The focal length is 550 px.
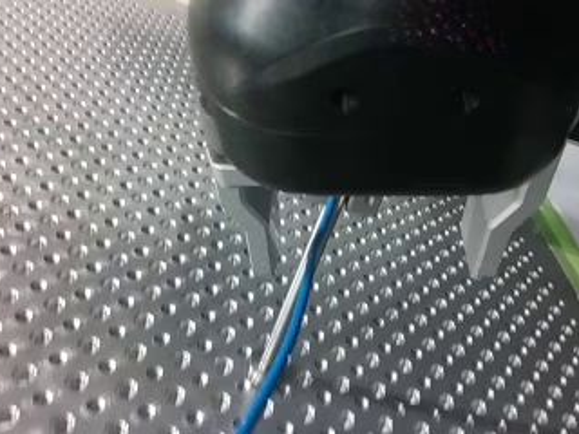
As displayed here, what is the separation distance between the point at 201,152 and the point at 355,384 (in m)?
0.219

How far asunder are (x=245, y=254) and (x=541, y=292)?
23.4 cm

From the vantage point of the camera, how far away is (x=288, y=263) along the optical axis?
342 millimetres

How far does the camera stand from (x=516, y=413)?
0.964 feet

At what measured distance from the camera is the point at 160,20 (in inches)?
24.82

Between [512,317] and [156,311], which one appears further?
[512,317]

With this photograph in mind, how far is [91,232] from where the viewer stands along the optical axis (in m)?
0.317

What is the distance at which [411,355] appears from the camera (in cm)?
31.1

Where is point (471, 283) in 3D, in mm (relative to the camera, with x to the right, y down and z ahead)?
(131, 48, 388)

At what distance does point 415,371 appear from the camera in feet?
0.972

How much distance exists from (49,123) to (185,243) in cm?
14.1

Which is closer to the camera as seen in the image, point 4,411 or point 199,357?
point 4,411

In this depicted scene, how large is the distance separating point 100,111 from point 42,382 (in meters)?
0.245

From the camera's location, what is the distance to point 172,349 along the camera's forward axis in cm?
26.2

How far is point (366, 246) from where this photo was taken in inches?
15.06

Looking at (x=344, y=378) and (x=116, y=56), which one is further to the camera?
(x=116, y=56)

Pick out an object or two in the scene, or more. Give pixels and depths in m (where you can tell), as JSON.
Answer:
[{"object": "thin metal rod", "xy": [275, 337], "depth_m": 0.256}, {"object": "blue cable", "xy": [301, 308]}]

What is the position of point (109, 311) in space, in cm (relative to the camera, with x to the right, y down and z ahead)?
(-8.6, 4.6, 27.0)
